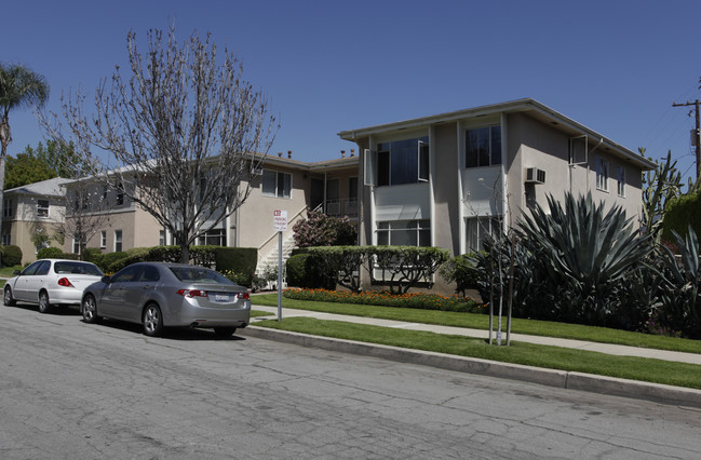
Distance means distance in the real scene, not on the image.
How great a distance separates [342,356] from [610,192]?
19.5m

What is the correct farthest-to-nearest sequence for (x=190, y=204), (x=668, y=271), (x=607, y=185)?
(x=607, y=185) → (x=190, y=204) → (x=668, y=271)

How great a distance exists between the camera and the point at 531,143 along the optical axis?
66.2 feet

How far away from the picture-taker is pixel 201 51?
654 inches

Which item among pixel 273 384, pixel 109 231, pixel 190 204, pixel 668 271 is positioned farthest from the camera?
pixel 109 231

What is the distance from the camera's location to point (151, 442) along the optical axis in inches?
201

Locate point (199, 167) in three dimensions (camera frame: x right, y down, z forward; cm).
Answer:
(-422, -173, 1670)

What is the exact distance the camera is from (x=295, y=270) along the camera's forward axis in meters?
23.2

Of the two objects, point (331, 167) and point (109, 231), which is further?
point (109, 231)

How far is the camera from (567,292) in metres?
14.1

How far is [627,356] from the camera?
977 centimetres

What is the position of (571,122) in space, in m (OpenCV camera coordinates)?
(7.89, -3.83, 21.33)

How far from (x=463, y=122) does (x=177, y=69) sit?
9.78 metres

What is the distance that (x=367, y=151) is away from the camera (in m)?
23.2

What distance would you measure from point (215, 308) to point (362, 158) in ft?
43.0

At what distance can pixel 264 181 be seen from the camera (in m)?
28.8

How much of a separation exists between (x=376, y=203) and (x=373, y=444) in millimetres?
18476

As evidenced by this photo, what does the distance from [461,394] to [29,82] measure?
40031 mm

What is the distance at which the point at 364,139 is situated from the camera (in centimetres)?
2395

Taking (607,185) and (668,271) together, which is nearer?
(668,271)

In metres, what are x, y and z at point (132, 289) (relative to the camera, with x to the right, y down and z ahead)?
(-4.59, 1.26, 12.59)

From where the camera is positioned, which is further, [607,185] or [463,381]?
[607,185]

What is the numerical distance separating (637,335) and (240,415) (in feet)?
30.4
